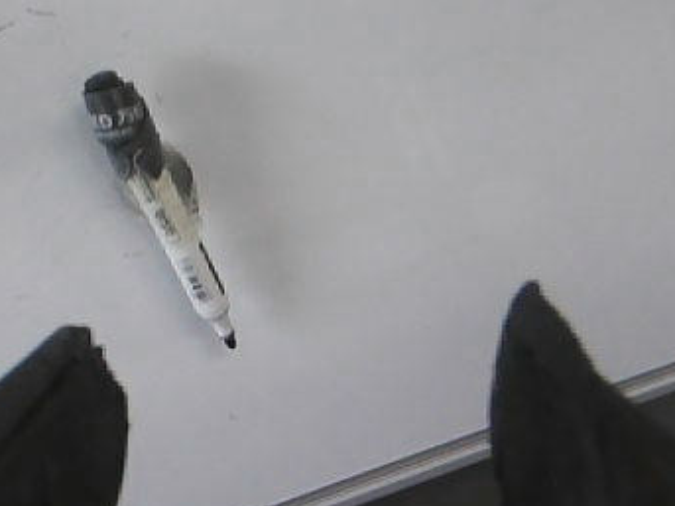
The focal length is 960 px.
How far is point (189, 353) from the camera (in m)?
0.426
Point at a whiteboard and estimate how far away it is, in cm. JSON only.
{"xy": [473, 22], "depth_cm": 39.7}
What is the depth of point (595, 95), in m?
0.423
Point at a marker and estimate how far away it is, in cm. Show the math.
Location: (154, 170)
Opposite edges: (147, 220), (195, 193)
Size in the image = sqrt((195 - 147)^2 + (220 - 193)^2) = 55 px
Real size: about 2.2 cm
Distance from the camera = focal length * real size / size in the image = 960 * 2.2 / 55 = 38.4 cm
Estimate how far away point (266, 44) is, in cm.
38.0
